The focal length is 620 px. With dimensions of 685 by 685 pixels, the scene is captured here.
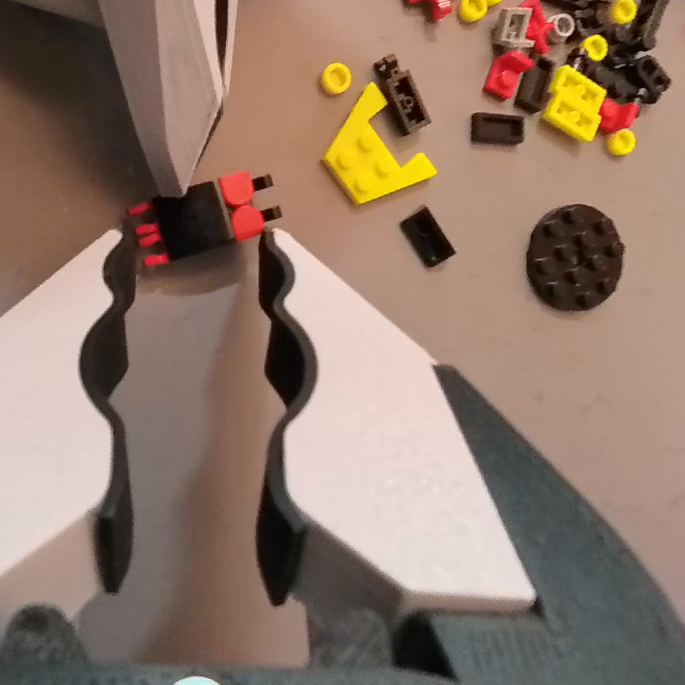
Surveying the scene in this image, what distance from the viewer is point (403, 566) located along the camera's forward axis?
0.071 meters

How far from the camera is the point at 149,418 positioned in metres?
0.154

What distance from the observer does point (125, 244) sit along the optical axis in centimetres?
11.5

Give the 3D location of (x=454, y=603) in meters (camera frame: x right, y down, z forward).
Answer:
(0.010, 0.026, 0.069)

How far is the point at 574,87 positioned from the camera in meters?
0.199

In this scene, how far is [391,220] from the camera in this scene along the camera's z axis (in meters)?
0.181

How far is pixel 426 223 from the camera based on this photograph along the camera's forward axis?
0.598 ft

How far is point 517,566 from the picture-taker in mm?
74

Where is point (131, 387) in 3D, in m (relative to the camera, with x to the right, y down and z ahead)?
(-0.054, 0.012, 0.152)

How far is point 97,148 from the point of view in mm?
142

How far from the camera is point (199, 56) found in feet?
0.364

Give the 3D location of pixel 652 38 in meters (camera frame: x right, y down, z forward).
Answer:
(0.089, -0.092, 0.206)
